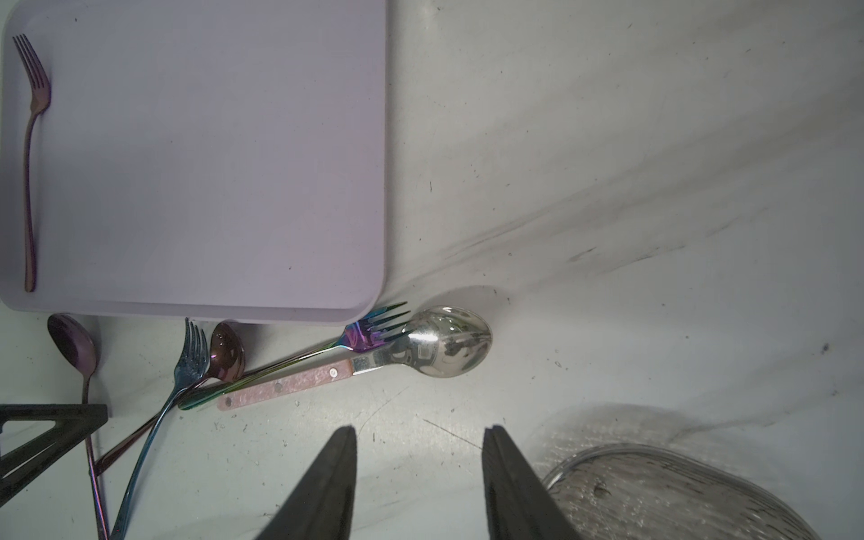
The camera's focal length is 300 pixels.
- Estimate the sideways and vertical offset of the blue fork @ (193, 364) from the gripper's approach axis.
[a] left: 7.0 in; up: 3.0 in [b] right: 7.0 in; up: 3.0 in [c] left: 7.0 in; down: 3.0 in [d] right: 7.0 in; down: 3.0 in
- [c]
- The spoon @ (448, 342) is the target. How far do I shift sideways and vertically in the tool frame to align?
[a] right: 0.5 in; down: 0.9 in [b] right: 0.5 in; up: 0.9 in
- [a]
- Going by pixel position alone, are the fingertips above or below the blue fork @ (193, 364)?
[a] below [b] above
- [a]
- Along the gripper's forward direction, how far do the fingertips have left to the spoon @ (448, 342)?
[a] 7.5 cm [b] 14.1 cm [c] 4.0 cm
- [a]
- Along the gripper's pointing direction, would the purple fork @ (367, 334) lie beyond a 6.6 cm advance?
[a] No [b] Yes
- [b]
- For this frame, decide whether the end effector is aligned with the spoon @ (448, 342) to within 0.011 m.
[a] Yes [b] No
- [b]
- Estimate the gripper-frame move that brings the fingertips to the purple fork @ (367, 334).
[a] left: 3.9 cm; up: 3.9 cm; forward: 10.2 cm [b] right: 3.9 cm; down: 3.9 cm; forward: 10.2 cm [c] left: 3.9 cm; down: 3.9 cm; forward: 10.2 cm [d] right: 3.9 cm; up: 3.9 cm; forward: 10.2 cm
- [c]
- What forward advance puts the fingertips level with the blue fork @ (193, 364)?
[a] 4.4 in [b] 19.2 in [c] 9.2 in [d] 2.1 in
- [a]
